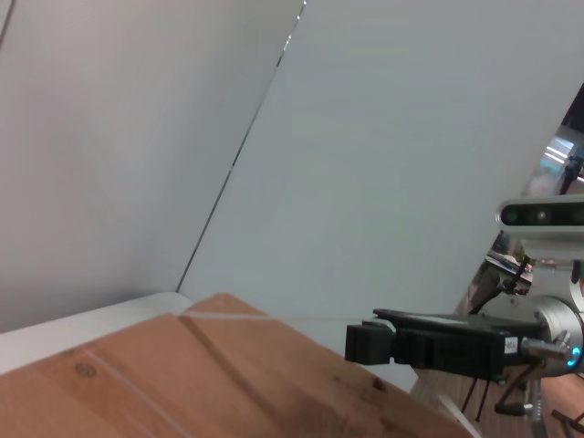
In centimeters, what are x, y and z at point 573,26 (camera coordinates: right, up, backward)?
(33.4, 22.6, -65.1)

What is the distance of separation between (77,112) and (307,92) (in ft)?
1.075

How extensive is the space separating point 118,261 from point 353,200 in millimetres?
349

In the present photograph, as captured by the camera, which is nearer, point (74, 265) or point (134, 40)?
point (134, 40)

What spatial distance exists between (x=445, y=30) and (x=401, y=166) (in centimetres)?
18.0

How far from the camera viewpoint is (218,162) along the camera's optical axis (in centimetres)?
85.9

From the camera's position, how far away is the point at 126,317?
80.1 cm

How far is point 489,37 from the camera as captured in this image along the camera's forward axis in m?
0.693

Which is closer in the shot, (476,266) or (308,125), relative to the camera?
(476,266)

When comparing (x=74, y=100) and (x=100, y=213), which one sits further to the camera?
(x=100, y=213)

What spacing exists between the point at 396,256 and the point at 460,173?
0.138 m

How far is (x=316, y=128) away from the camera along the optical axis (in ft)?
2.657

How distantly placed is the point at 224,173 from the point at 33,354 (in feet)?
1.258

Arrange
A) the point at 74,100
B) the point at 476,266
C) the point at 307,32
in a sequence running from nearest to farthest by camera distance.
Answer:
1. the point at 74,100
2. the point at 476,266
3. the point at 307,32

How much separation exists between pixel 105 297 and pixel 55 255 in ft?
0.430

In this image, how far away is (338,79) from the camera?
0.789 metres

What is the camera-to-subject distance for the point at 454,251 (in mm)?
721

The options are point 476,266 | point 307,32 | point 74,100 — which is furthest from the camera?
point 307,32

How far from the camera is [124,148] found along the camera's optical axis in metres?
0.713

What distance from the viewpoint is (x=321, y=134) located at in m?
0.806

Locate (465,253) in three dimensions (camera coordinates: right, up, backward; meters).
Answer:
(0.230, -0.041, -0.715)

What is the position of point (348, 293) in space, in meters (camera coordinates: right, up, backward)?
(0.089, -0.103, -0.795)

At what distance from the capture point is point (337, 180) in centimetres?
79.7
